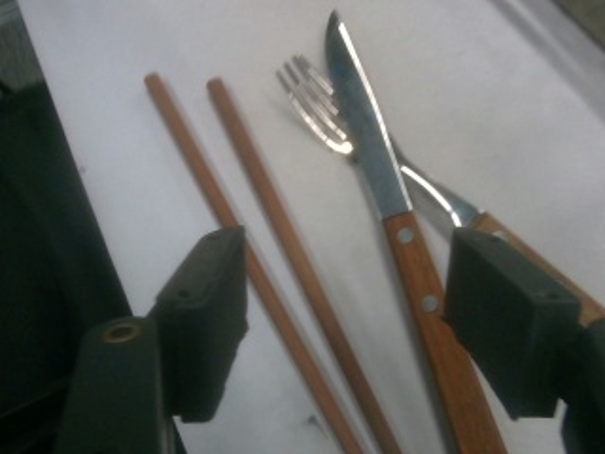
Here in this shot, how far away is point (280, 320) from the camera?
16.1 centimetres

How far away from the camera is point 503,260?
7.9cm

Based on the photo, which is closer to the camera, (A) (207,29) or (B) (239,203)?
(B) (239,203)

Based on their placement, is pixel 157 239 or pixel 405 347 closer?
pixel 405 347

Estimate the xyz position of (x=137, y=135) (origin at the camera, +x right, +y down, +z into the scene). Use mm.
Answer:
(-77, -43, 193)

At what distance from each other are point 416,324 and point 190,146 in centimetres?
12.5

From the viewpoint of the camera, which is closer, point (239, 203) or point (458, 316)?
point (458, 316)

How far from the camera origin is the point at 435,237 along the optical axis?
16.8cm

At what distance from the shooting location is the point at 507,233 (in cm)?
15.4

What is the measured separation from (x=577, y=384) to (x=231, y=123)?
165 mm

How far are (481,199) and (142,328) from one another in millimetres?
149

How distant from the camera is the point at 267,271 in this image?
0.169m

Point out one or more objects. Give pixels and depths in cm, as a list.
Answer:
- fork (326, 101): 19.2 cm

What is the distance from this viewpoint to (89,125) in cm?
19.7

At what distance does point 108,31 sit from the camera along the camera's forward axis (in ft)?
0.706

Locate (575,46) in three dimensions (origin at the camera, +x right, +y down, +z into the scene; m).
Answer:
(0.132, -0.087, 0.194)

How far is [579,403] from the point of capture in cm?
6.1

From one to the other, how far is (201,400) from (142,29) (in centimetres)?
20.6
